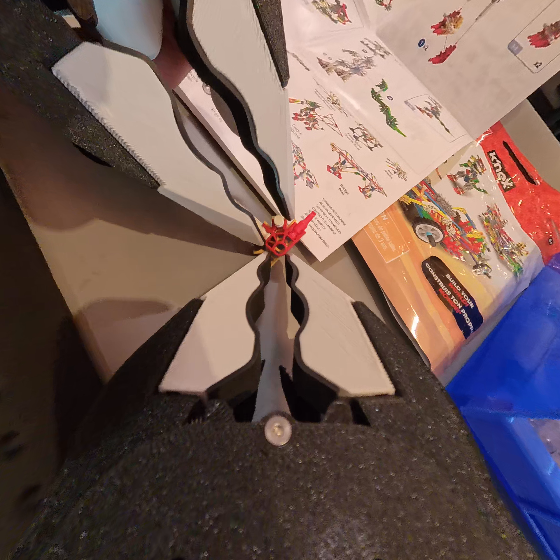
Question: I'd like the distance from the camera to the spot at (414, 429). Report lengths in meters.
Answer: Around 0.055 m.

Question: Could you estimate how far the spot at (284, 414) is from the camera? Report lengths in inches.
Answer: Somewhere near 5.3 in.

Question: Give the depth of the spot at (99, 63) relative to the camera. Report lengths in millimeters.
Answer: The depth is 72 mm.

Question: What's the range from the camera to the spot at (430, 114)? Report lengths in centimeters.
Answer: Around 24.9 cm.

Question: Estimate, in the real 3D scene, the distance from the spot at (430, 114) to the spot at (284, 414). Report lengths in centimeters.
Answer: Estimated: 31.8 cm.

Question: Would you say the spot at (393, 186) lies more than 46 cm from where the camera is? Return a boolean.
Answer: False

